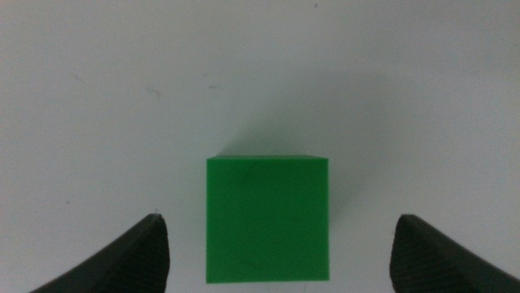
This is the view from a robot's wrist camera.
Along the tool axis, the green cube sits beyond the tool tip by 2.6 centimeters.
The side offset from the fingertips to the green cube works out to 0.3 centimeters left.
